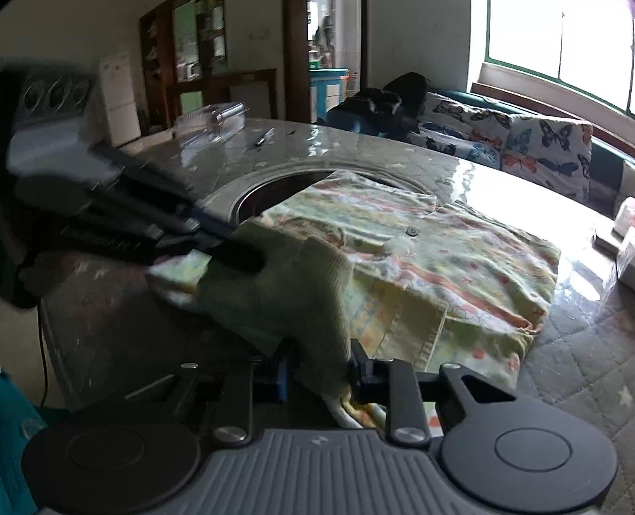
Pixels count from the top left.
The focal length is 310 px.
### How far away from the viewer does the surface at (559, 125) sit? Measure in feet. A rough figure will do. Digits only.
4

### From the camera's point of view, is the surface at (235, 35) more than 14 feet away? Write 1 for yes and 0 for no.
0

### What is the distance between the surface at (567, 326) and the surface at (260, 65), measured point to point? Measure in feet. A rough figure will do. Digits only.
10

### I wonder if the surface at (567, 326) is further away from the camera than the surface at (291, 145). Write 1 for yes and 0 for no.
0

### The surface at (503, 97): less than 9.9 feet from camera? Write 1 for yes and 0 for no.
1

